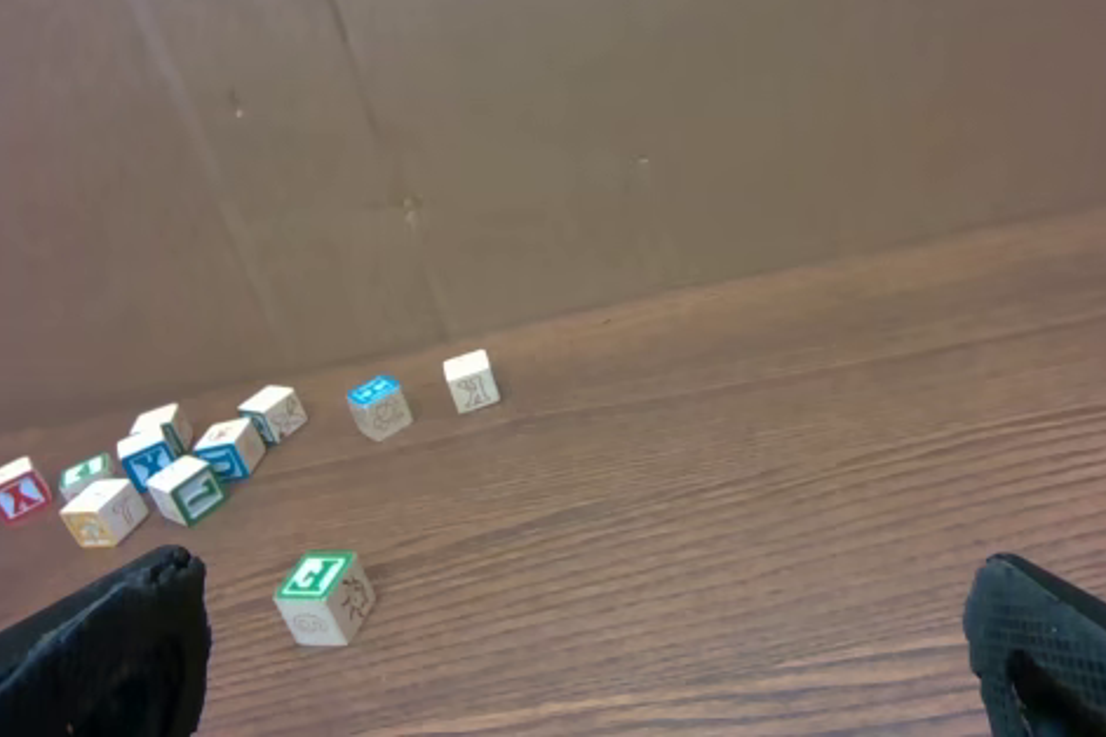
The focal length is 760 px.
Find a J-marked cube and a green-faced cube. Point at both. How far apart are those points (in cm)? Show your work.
J-marked cube: at (325, 597), depth ≈ 34.5 cm
Green-faced cube: at (184, 489), depth ≈ 47.4 cm
Offset in the image plane ≈ 13.7 cm
Depth offset = 47.4 − 34.5 = 12.9 cm
Distance = √(offset in the image plane² + depth offset²) = √(13.7² + 12.9²) = 18.8 cm
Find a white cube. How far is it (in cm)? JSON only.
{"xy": [466, 369], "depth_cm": 51.7}
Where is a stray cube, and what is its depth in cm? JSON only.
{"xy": [379, 404], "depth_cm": 51.0}
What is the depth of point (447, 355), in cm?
62.4
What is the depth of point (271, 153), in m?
0.589
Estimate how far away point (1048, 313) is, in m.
0.473
